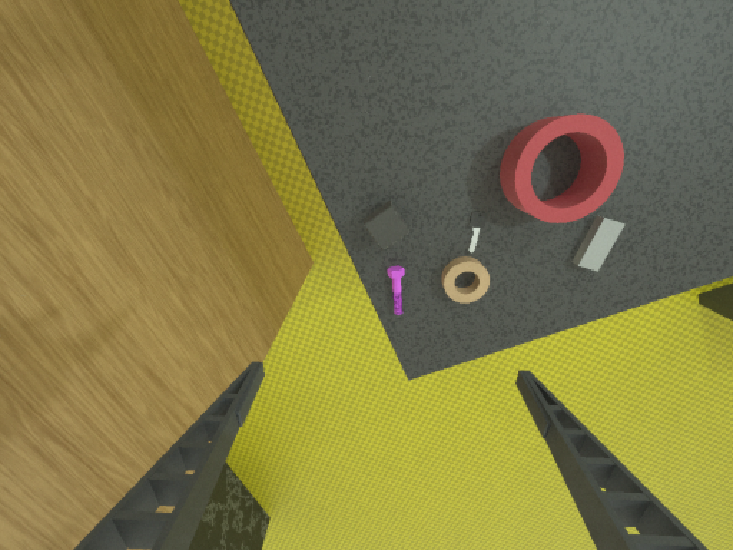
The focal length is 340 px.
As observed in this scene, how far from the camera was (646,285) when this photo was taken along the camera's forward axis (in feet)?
1.464

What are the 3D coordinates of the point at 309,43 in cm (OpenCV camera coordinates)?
(-6.0, -24.4, 35.6)

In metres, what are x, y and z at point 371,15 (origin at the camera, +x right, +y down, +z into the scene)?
(0.005, -0.265, 0.345)

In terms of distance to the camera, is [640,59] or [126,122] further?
[126,122]

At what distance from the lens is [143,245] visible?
1.925 ft

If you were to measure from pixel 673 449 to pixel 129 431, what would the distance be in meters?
2.436

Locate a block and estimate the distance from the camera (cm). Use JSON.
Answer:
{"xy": [597, 242], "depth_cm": 41.1}

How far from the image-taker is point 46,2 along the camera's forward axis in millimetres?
581

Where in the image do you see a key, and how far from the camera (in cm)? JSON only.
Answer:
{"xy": [476, 227], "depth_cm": 42.0}

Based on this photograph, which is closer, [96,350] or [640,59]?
[640,59]

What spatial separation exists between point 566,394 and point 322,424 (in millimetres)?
1233

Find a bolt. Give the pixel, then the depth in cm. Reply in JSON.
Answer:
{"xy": [397, 287], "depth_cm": 44.2}

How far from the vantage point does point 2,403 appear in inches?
13.31

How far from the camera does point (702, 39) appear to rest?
34.4 cm

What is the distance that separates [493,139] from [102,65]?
2.472ft

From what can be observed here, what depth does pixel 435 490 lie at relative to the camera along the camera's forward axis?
1942 millimetres

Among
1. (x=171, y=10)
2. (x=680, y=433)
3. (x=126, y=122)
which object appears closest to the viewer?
(x=126, y=122)

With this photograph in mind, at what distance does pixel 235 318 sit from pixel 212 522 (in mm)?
1531

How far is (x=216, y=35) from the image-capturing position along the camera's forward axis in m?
1.140

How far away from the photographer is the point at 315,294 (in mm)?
1494
